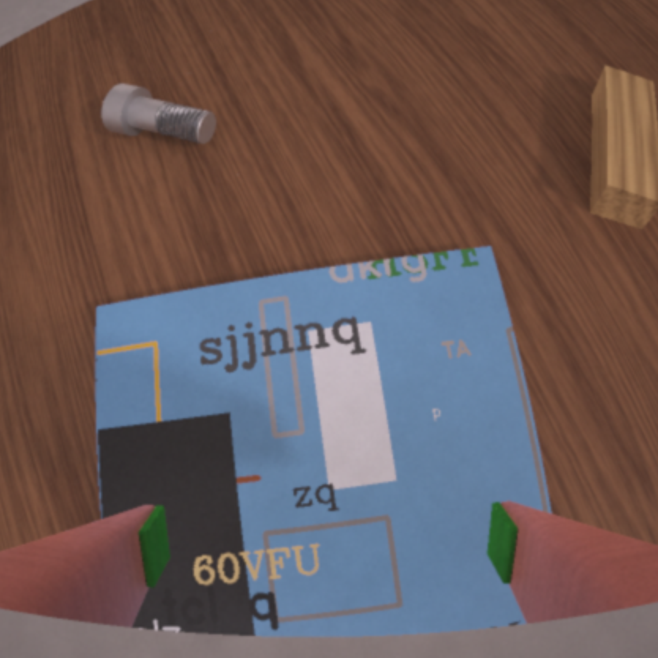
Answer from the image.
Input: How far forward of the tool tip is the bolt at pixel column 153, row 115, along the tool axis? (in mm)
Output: 127 millimeters
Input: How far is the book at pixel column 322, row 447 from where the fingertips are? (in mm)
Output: 65 millimeters
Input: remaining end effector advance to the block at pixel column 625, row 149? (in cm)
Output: 10.0 centimeters
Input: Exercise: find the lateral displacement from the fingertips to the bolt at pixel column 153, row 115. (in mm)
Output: 80 millimeters left
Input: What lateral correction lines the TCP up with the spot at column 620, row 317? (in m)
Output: 0.121 meters right
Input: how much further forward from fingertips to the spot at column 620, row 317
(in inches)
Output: 3.5 inches
